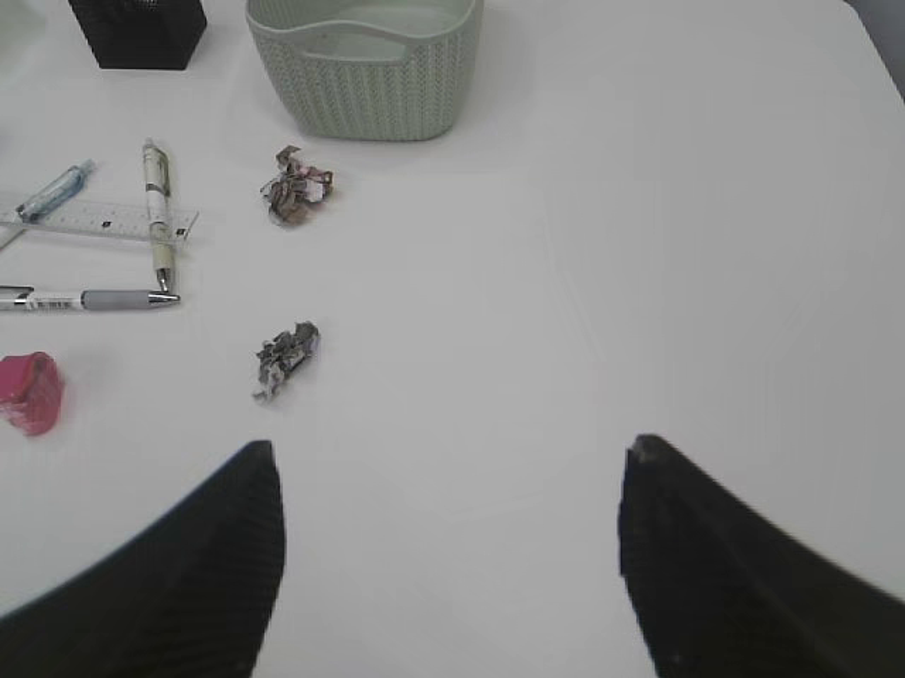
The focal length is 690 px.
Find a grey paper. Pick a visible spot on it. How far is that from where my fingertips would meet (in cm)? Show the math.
Where the fingertips would meet: at (448, 457), depth ≈ 12.1 cm
Grey paper: at (286, 356), depth ≈ 38.5 cm
Forward = object depth - fingertip depth = 38.5 - 12.1 = 26.4 cm
Right of the fingertips ≈ -9.3 cm
Down from the fingertips ≈ -0.1 cm
Distance = √(forward² + right² + down²) = √(26.4² + (-9.3)² + (-0.1)²) = 28.0 cm
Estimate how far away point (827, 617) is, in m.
0.07
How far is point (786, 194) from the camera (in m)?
0.47
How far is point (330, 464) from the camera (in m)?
0.36
